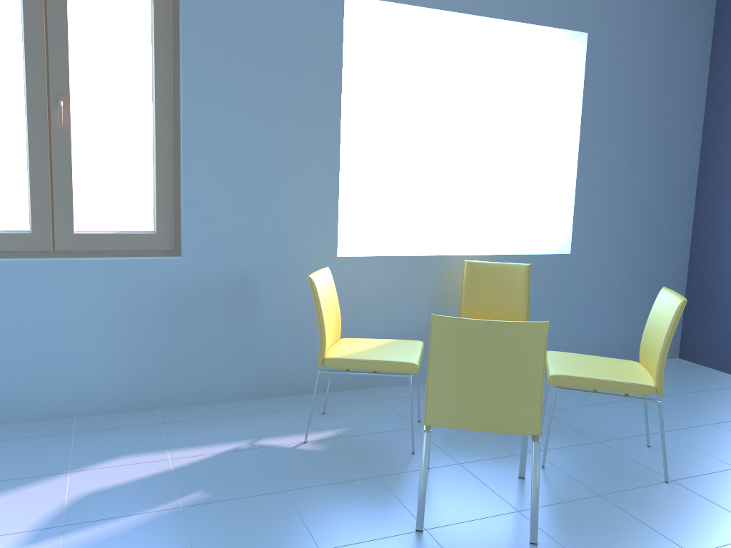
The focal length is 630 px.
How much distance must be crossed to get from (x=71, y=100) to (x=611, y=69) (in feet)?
9.54

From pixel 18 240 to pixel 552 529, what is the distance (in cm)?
239

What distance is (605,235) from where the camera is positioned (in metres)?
3.86

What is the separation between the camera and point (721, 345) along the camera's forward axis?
395 cm

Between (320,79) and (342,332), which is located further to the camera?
(342,332)

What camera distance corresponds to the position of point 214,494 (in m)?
2.18

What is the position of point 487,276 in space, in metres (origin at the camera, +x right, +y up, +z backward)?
(0.64, -0.01, -3.33)

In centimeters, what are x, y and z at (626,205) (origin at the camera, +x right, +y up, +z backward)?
(160, 42, -388)

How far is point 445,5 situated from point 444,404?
220cm

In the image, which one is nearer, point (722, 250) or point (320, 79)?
point (320, 79)

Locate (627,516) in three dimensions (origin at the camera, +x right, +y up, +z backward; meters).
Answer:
(0.88, -0.82, -2.13)

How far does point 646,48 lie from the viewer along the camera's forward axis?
3775mm

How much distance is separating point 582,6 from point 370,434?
263 cm

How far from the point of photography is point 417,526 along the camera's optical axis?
6.54 ft

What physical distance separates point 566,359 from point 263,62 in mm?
1901

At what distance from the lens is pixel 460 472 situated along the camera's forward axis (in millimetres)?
2424

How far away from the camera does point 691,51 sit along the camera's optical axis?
3.91m

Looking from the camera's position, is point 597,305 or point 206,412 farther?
point 597,305

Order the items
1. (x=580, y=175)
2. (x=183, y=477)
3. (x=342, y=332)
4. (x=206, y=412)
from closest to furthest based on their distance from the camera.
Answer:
(x=183, y=477) → (x=206, y=412) → (x=342, y=332) → (x=580, y=175)

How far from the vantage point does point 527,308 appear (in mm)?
3265

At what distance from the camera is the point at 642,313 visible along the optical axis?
4.06 meters

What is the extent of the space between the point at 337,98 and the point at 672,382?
2.51 m

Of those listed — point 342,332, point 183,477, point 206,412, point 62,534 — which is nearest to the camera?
point 62,534
